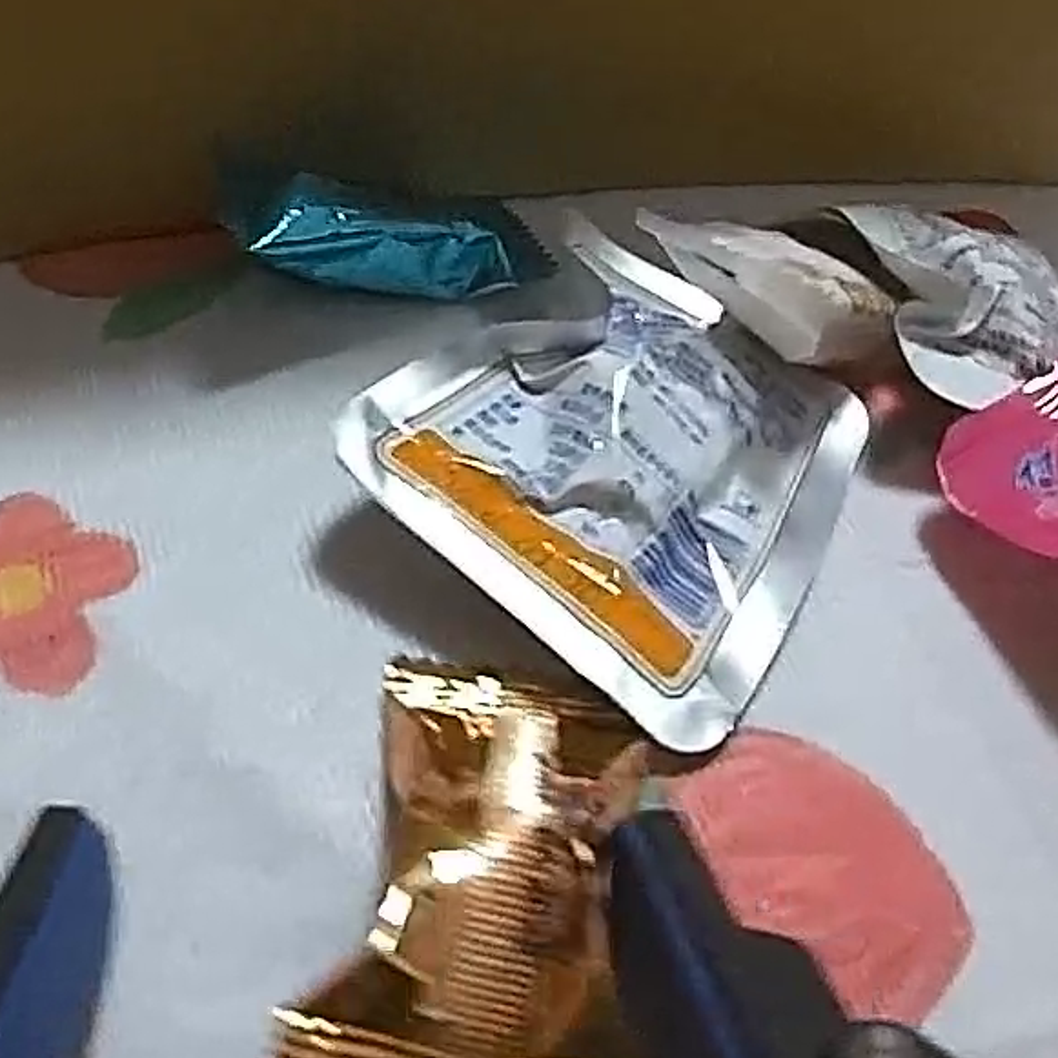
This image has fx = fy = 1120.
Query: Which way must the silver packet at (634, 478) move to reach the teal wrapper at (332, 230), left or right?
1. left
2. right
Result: 1
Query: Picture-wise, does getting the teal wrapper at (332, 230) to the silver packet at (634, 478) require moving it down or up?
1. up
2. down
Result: 2
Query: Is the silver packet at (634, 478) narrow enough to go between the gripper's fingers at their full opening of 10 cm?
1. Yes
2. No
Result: 1
